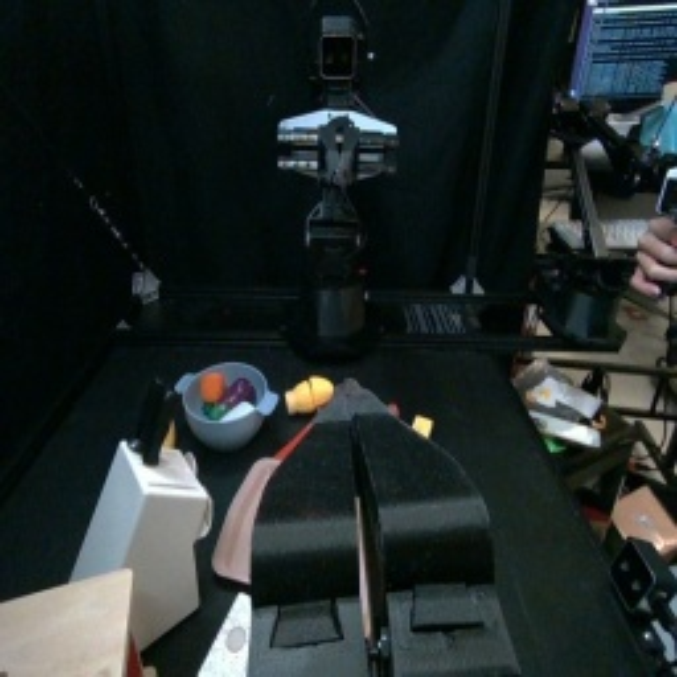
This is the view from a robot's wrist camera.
Operator: Is the distance from the camera to point 540,561 greater than the distance to point 11,152?
Robot: no
Operator: depth of point 643,331
Tell me briefly.
Robot: Point 643,331 appears at a camera distance of 2279 mm.
Operator: camera to the bowl at 228,398 distance pls
Tell me briefly.
Robot: From the lens, the bowl at 228,398 is about 627 mm away.
Operator: So which is further, point 567,271 or point 445,437? Tell me briefly.
Robot: Out of point 567,271 and point 445,437, the one further from the camera is point 567,271.
